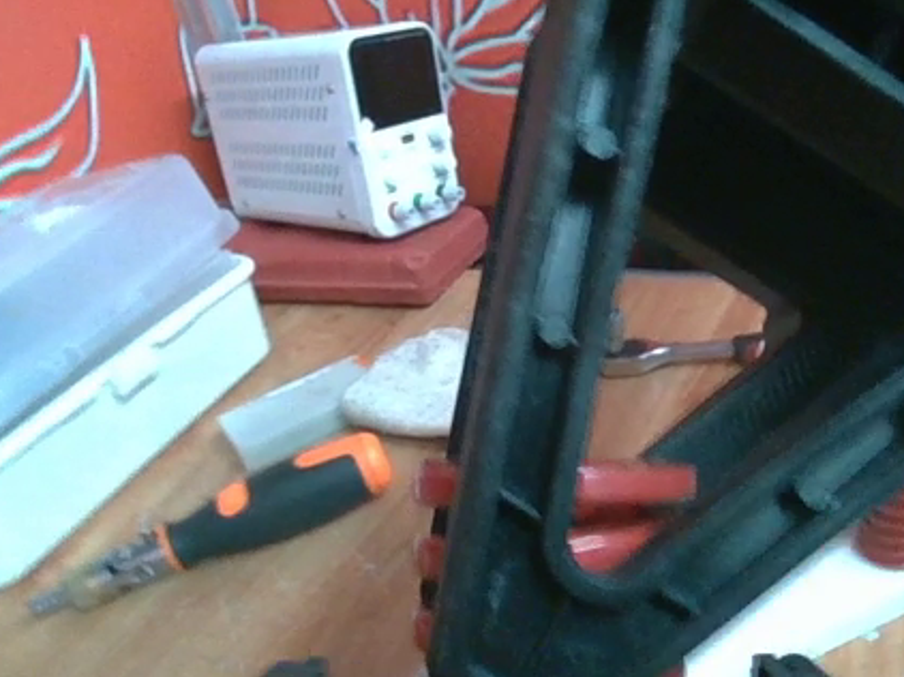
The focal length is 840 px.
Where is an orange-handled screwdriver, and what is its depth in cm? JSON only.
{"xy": [298, 495], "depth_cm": 41.9}
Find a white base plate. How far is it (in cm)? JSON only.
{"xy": [838, 598], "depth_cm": 32.8}
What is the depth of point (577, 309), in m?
0.068
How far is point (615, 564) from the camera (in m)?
0.075
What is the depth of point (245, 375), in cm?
58.8
